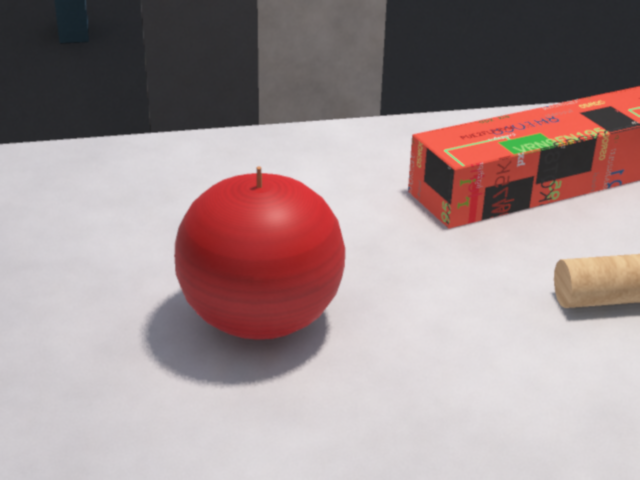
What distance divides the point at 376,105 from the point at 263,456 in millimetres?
1904

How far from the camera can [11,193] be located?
2.038 ft

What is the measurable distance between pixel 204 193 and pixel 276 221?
0.045 metres

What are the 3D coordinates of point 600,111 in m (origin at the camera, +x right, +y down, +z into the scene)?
(0.173, -0.079, 0.641)

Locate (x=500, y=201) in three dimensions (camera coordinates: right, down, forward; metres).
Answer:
(0.105, -0.022, 0.604)

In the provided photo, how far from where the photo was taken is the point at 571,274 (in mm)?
519

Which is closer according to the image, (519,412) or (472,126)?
(519,412)

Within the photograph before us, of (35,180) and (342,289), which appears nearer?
(342,289)

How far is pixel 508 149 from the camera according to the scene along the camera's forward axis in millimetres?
596

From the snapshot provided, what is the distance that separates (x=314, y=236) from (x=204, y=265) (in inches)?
2.02

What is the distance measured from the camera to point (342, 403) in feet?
1.540

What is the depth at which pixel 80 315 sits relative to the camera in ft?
1.709

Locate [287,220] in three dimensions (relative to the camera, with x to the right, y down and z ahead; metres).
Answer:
(-0.015, -0.009, 0.468)

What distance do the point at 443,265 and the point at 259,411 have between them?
0.499ft

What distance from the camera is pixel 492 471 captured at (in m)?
0.436

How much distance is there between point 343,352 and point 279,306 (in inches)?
1.95

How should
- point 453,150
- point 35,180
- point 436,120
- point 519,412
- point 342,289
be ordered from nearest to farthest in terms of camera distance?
point 519,412 < point 342,289 < point 453,150 < point 35,180 < point 436,120

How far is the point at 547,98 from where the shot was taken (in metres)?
2.697

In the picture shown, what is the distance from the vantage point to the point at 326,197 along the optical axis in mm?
625

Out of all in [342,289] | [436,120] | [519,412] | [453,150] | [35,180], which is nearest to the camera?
[519,412]

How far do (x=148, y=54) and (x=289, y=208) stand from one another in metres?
1.346

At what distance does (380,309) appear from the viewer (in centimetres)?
53.0

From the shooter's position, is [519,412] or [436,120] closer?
[519,412]
